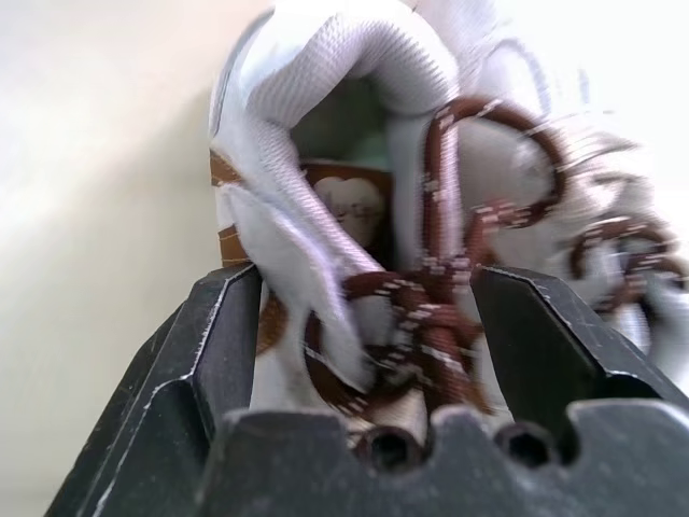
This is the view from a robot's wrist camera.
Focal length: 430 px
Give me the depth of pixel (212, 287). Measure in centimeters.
~7.7 centimeters

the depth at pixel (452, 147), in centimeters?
~8.4 centimeters

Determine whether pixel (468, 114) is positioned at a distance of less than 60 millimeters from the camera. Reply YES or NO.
NO

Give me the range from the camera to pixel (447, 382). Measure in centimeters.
~7.5 centimeters

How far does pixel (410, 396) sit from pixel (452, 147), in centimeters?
~5.0 centimeters

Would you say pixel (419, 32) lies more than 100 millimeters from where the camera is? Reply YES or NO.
NO

